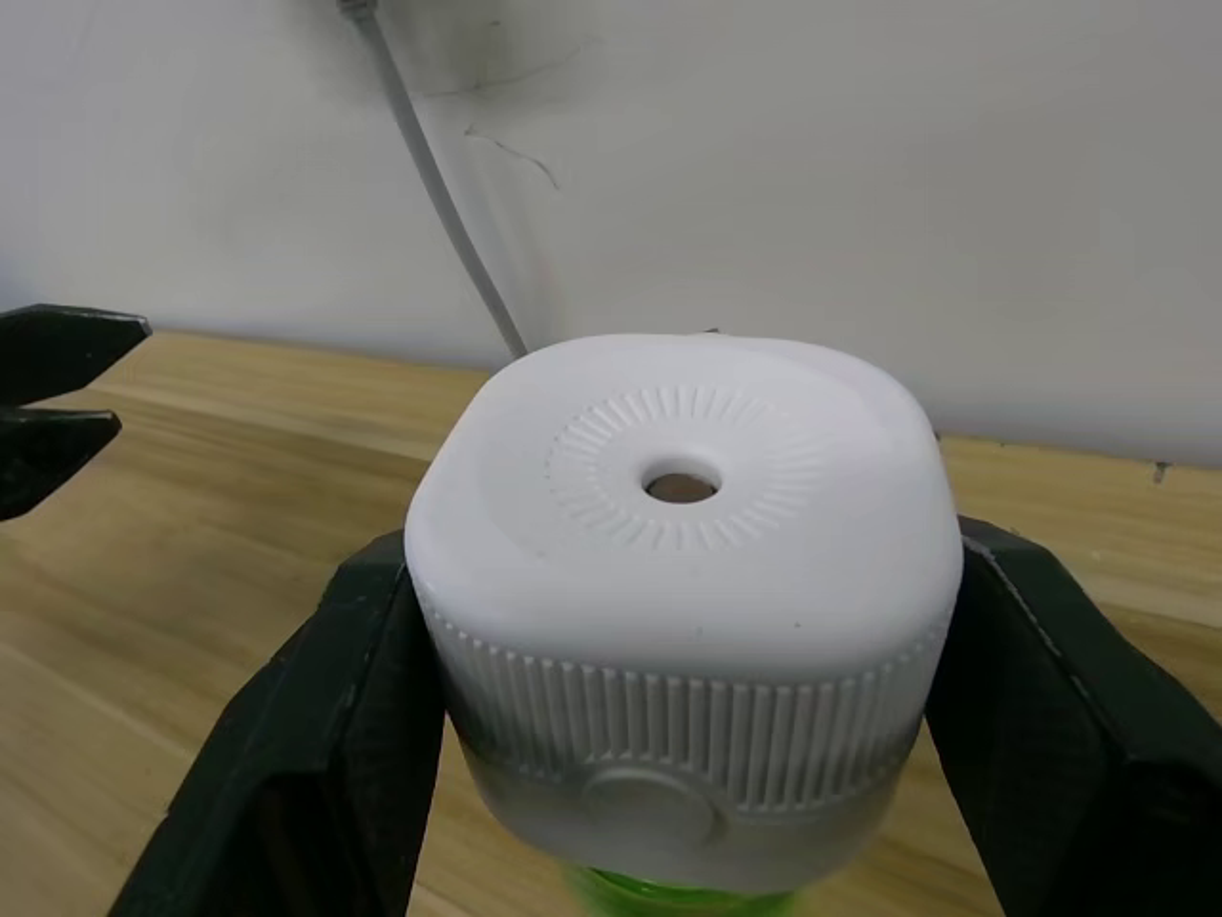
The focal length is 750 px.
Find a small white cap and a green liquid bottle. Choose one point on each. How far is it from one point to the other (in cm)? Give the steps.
Small white cap: pixel (690, 682), depth ≈ 6.3 cm
Green liquid bottle: pixel (592, 887), depth ≈ 9.0 cm
Offset across the image ≈ 3.4 cm
Depth offset = 9.0 - 6.3 = 2.7 cm
Distance = √(offset across the image² + depth offset²) = √(3.4² + 2.7²) = 4.3 cm
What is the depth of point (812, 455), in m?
0.08
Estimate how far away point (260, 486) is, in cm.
33.3
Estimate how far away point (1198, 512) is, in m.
0.22
